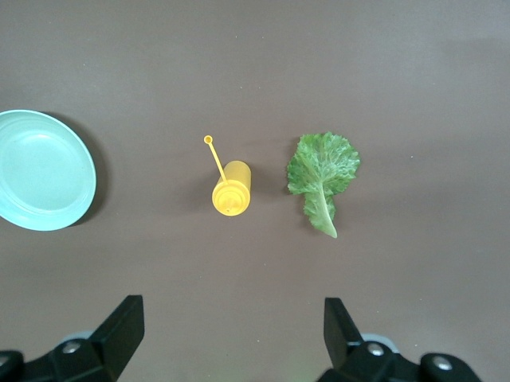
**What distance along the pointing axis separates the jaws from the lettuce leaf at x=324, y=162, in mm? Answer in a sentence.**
The along-axis distance from the fingertips to the lettuce leaf at x=324, y=162 works out to 345 mm.

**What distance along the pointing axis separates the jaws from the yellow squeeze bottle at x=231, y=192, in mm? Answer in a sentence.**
The along-axis distance from the fingertips to the yellow squeeze bottle at x=231, y=192 works out to 212 mm.

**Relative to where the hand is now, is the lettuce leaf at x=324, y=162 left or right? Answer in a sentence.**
The lettuce leaf at x=324, y=162 lies to the gripper's right.

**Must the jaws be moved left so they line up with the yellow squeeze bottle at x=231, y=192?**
yes

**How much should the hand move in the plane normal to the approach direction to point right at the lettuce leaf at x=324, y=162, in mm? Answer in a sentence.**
To center the lettuce leaf at x=324, y=162 on the tool axis, the gripper moves 124 mm right and 68 mm up.

